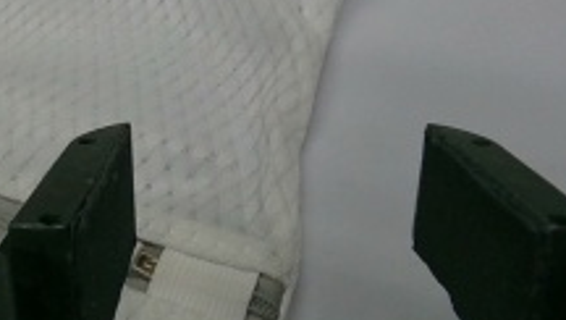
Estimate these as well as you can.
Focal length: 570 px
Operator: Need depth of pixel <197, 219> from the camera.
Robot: Estimated at 147 mm.
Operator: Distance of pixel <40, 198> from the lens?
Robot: Roughly 75 mm from the viewpoint.
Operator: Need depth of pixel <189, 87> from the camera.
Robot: The camera is 171 mm from pixel <189, 87>.
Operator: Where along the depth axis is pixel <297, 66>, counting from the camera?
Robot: It's 175 mm away.
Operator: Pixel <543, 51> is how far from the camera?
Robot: I'd estimate 178 mm.
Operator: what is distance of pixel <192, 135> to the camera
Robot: It's about 161 mm away.
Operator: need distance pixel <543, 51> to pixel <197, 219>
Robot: Around 115 mm.
